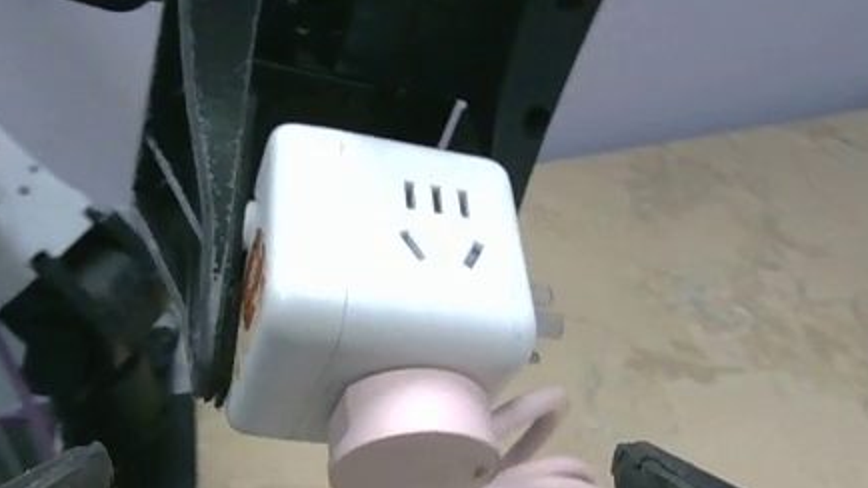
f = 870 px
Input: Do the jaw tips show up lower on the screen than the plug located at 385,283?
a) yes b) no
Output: a) yes
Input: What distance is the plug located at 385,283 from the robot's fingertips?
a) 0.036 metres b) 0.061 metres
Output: a) 0.036 metres
